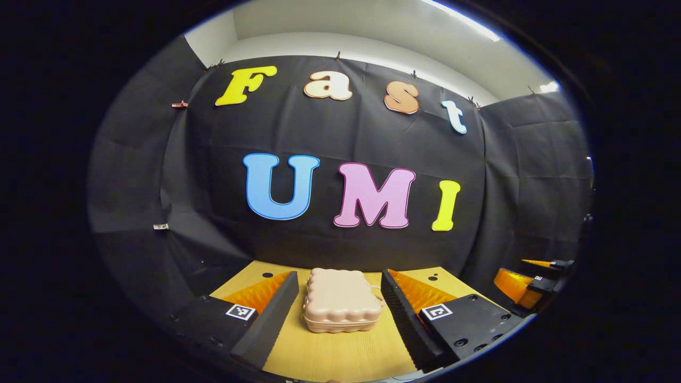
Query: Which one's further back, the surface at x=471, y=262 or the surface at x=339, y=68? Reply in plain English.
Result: The surface at x=471, y=262 is deeper.
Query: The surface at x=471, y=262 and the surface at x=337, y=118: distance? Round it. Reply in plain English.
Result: Best guess: 125 centimetres.
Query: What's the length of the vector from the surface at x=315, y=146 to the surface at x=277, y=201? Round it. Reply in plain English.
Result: Approximately 31 centimetres.
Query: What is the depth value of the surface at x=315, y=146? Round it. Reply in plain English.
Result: 70 centimetres or so.
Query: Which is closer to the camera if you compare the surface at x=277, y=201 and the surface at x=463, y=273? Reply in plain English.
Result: I'd say the surface at x=277, y=201.
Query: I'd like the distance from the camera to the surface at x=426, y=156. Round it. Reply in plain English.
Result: 77 centimetres, roughly.
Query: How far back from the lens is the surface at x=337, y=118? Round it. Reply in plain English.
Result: Looks like 71 centimetres.
